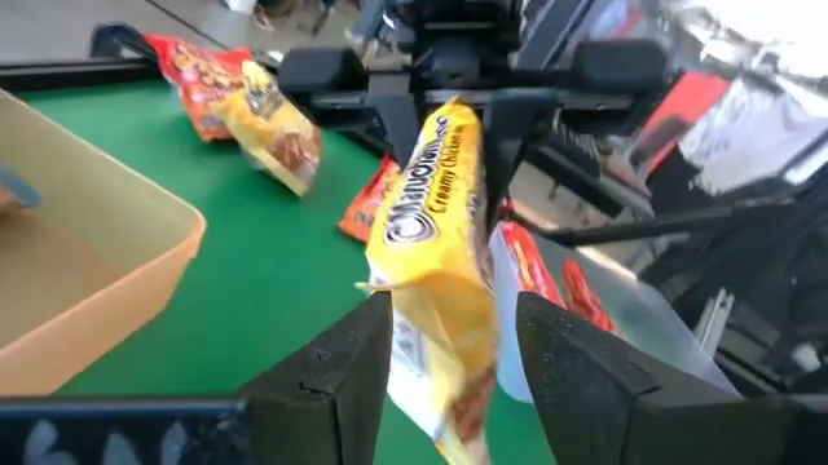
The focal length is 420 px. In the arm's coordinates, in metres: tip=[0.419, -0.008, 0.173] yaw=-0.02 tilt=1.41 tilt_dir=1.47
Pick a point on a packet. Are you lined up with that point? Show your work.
Packet: at (439, 246)
Spot straight below the gripper: (445, 322)
Offset right in the picture ≈ -0.009 m
Offset up in the picture ≈ 0.014 m
Picture right, in the arm's axes = (cos(yaw), sin(yaw)) = (cos(-0.02), sin(-0.02)) = (1.000, -0.020)
Picture up, in the arm's axes = (-sin(yaw), cos(yaw)) = (0.020, 1.000)
Move = offset right × picture right + offset up × picture up = -0.009 × (1.000, -0.020) + 0.014 × (0.020, 1.000) = (-0.009, 0.014) m
Goal = tip + move = (0.419, -0.008) + (-0.009, 0.014) = (0.410, 0.006) m
Distance to move = √((-0.009)² + 0.014²) = 0.017 m
Lined up (within 0.02 m)? 0.017 < 0.02, so yes
